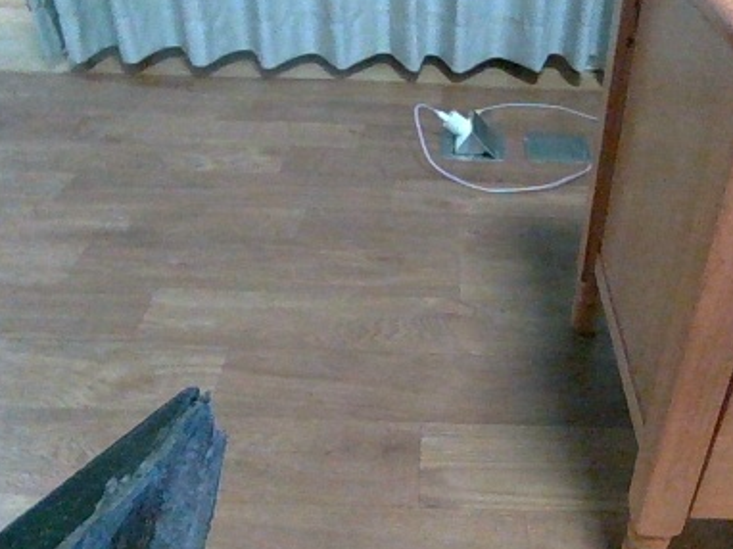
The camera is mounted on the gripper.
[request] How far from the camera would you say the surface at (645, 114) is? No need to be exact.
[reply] 647 millimetres.
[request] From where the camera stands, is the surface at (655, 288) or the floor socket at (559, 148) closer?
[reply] The surface at (655, 288).
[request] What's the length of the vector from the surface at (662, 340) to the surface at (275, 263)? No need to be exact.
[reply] 650 millimetres.
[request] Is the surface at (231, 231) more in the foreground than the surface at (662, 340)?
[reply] No.
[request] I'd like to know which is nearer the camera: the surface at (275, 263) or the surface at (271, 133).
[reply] The surface at (275, 263).
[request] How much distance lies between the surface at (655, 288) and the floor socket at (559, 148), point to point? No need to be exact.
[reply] 863 millimetres.
